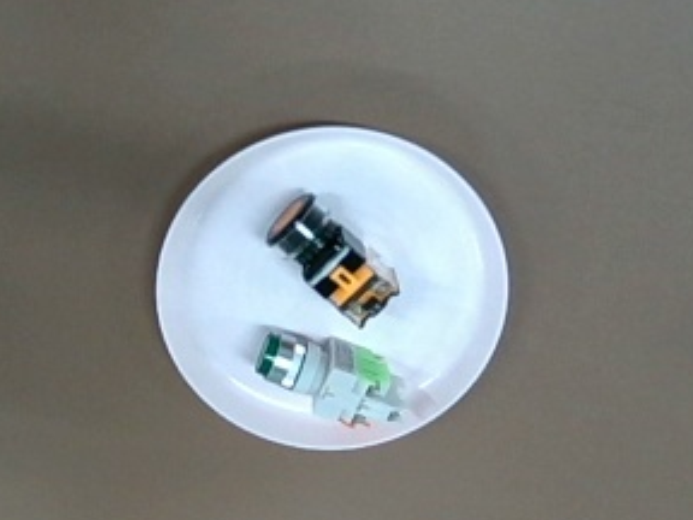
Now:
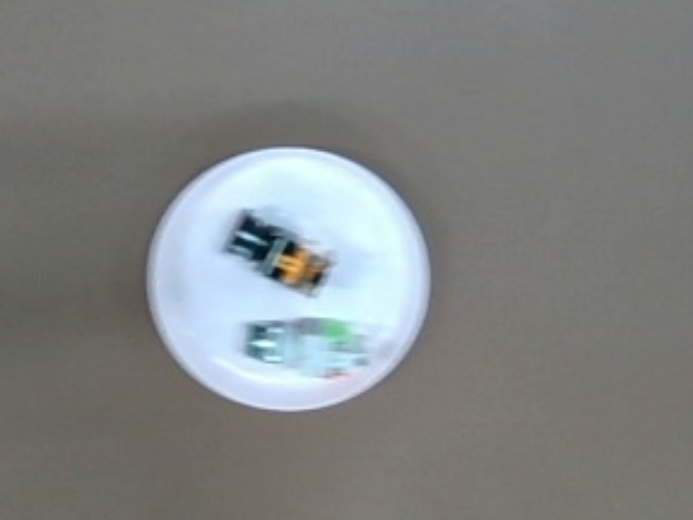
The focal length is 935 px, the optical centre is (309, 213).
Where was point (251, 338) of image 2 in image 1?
[264, 348]
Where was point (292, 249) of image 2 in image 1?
[353, 262]
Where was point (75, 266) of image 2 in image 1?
[68, 201]
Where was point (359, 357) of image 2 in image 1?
[391, 410]
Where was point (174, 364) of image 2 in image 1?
[161, 353]
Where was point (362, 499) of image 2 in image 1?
out of view
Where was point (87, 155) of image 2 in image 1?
[123, 67]
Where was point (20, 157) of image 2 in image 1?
[33, 45]
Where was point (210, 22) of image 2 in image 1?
out of view
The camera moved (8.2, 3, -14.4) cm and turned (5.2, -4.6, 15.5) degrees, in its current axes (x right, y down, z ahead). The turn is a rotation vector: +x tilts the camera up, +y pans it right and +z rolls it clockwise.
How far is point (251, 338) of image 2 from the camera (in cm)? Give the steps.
In image 1: (264, 348)
Lens distortion: small
With the camera's turn undone = (264, 348) rotated by (-5.2, 4.6, -15.5) degrees = (388, 432)
Parallax in x = 388 - 251 = 137 px
Pixels from centre = 388 - 309 = 79 px
Depth = (focal length × move right - pixels from centre × move ahead) / parallax = (935 × 8.2 - 79 × (-14.4)) / 137 = (7667 - (-1137.6)) / 137 = 8804.6 / 137 = 64.3 cm
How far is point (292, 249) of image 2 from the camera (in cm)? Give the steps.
In image 1: (353, 262)
Lens distortion: small
With the camera's turn undone = (353, 262) rotated by (-5.2, 4.6, -15.5) degrees = (452, 323)
Parallax in x = 452 - 292 = 160 px
Pixels from centre = 452 - 309 = 143 px
Depth = (focal length × move right - pixels from centre × move ahead) / parallax = (935 × 8.2 - 143 × (-14.4)) / 160 = (7667 - (-2059.2)) / 160 = 9726.2 / 160 = 60.8 cm
